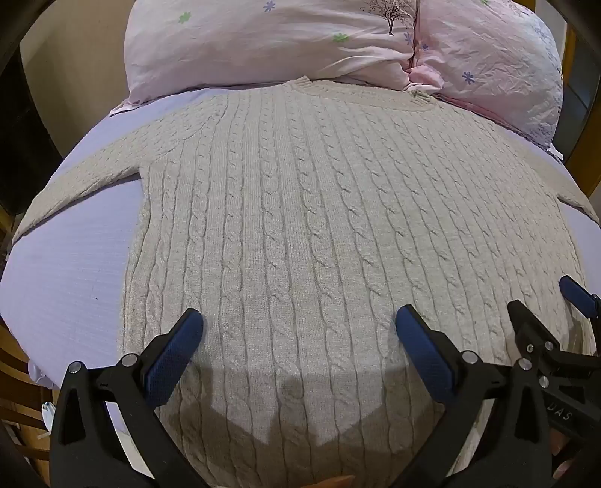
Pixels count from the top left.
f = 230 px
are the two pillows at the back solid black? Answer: no, they're a pale pinkish white with small printed designs.
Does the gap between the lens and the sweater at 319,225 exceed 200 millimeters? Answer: no
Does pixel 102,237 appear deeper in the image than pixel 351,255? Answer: yes
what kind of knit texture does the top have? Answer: it has a cable knit texture with twisted vertical ribs.
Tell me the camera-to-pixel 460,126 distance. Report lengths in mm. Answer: 223 millimeters
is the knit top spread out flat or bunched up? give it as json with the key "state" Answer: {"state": "spread out flat"}
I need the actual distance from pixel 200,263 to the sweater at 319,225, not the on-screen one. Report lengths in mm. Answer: 76 millimeters
